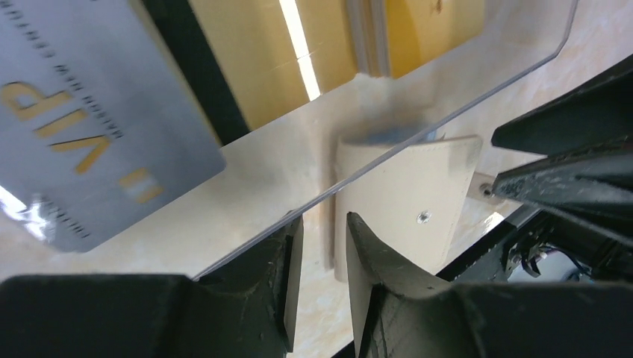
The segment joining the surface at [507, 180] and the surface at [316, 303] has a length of 155 mm.
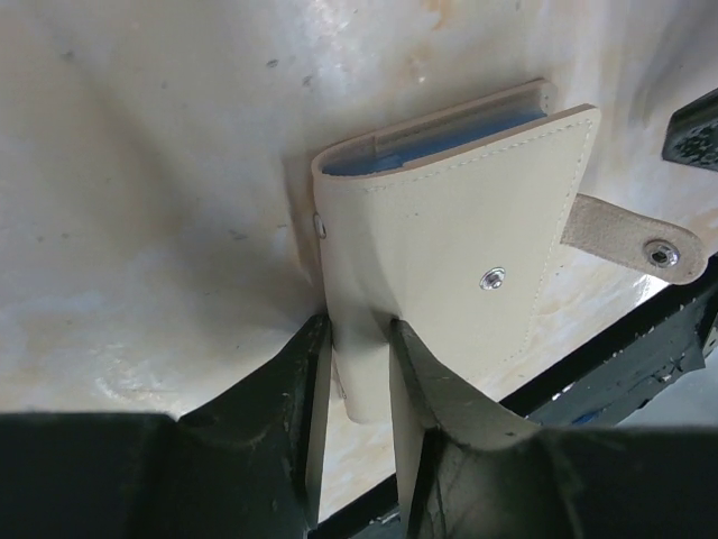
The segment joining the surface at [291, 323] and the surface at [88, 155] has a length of 73 mm.
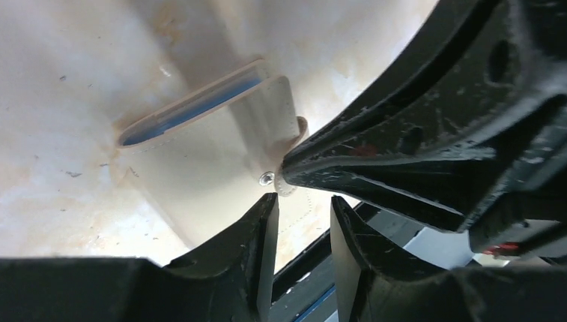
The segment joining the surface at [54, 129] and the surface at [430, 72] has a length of 132 mm.
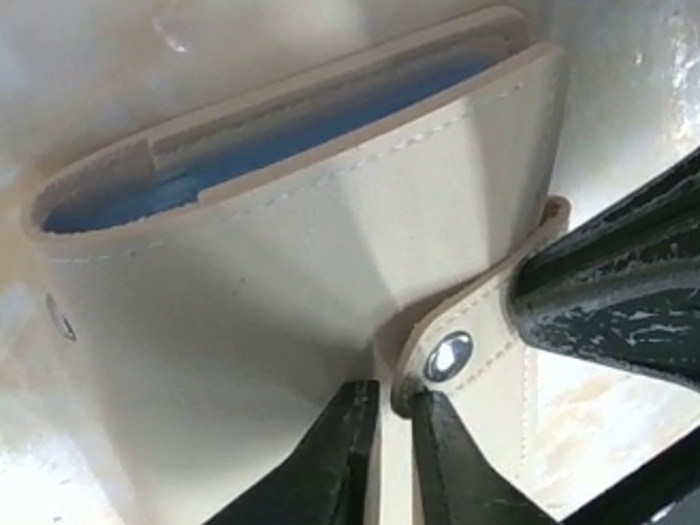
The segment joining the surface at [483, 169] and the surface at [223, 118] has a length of 38 mm.
